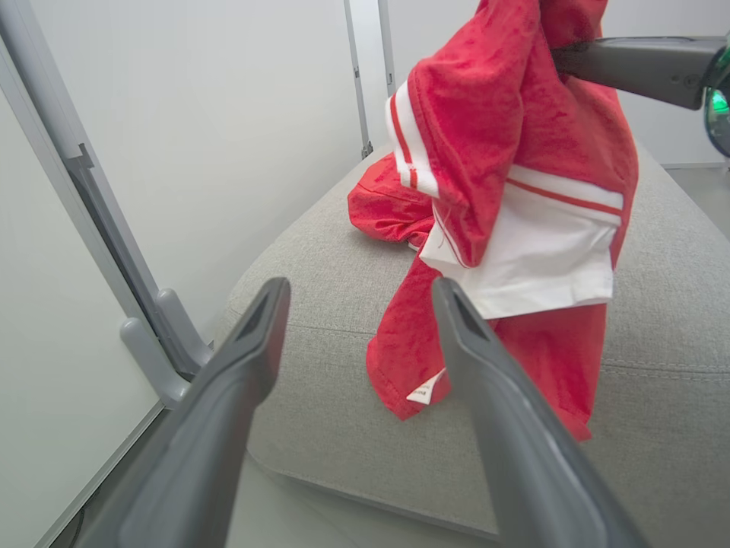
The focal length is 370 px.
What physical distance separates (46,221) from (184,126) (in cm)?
29.6

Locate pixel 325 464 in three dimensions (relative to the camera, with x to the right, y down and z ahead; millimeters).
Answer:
(-43, 210, 415)

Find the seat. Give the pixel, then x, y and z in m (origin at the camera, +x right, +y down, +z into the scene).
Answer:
(706,304), at (0.262, 0.024, 0.271)

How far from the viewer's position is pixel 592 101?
0.587 feet

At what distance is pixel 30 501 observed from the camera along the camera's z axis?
1.540ft

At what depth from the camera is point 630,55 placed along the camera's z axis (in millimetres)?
153

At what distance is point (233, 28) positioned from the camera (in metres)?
0.771

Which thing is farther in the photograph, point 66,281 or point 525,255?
point 66,281

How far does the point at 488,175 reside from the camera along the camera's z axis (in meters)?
0.172

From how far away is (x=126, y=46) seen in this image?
0.557 meters

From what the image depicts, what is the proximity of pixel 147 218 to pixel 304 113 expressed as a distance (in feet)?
2.036

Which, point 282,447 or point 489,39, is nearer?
point 489,39

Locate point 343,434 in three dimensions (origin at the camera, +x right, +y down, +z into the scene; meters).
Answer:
(-0.021, 0.158, 0.371)

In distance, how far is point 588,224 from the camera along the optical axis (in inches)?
7.20

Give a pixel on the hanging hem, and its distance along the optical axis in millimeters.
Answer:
(509, 137), 167 millimeters

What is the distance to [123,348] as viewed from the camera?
0.591 metres

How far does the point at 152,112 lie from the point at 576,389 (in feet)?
2.327

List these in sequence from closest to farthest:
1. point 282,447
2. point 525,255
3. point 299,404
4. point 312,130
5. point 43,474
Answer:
point 525,255 < point 299,404 < point 282,447 < point 43,474 < point 312,130

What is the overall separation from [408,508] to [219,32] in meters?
0.888
